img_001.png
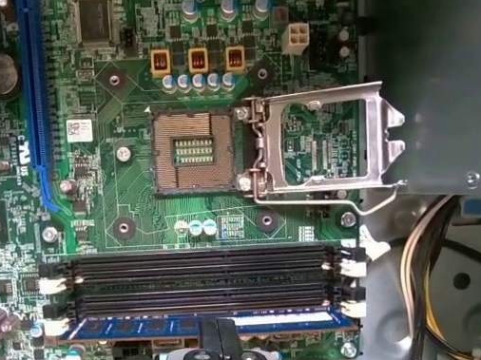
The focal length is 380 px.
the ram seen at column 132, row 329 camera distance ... 7 inches
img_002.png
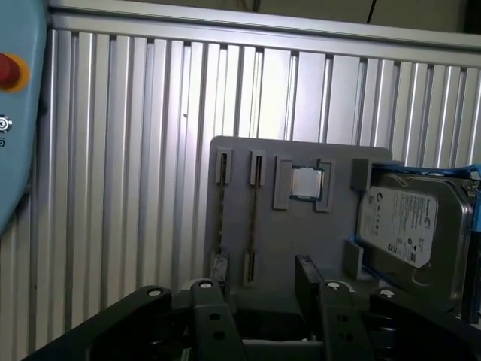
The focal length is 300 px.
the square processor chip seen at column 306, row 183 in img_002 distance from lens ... 13 inches
